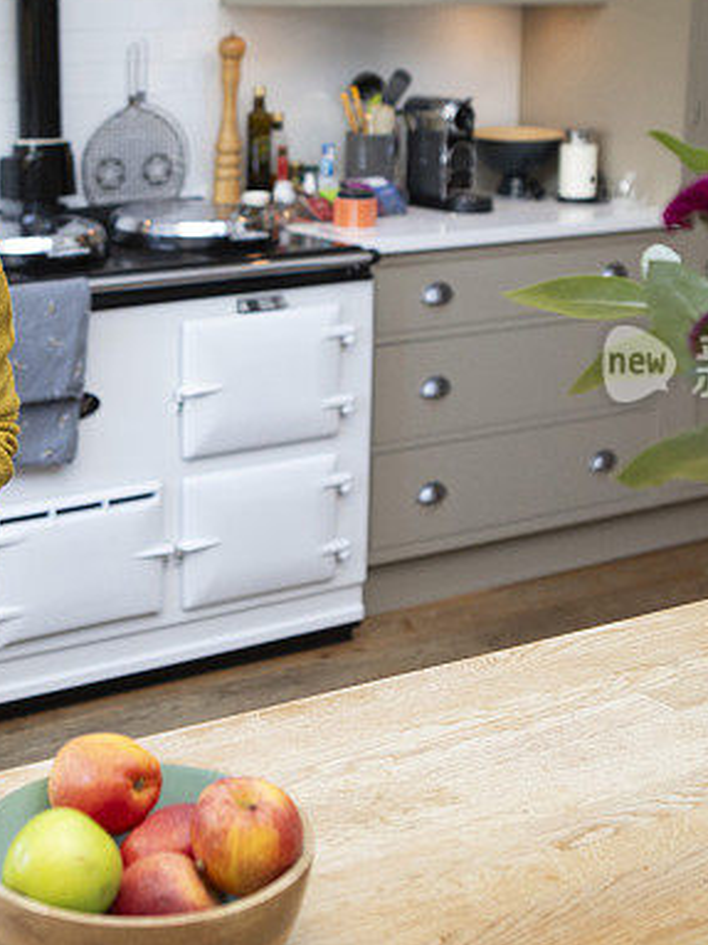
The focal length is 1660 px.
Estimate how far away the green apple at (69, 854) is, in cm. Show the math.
Opposite edges: (2, 864), (123, 864)
Actual span: about 6.9 cm
Span in the image = 123 - 2 = 121 px
Distance from the camera = focal length * actual span / span in the image = 1660 * 6.9 / 121 = 94.7 cm
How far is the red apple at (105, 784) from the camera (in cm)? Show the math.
Opposite edges: (55, 755), (156, 804)
Actual span: about 7.0 cm
Span in the image = sqrt((156 - 55)^2 + (804 - 755)^2) = 112 px
Distance from the camera = focal length * actual span / span in the image = 1660 * 7.0 / 112 = 103.8 cm
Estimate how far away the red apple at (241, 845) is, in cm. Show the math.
Opposite edges: (243, 776), (243, 897)
Actual span: about 7.0 cm
Span in the image = 897 - 776 = 121 px
Distance from the camera = focal length * actual span / span in the image = 1660 * 7.0 / 121 = 96.0 cm
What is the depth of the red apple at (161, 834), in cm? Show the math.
Opposite edges: (119, 845), (191, 845)
Actual span: about 4.3 cm
Span in the image = 191 - 119 = 72 px
Distance from the camera = focal length * actual span / span in the image = 1660 * 4.3 / 72 = 99.1 cm
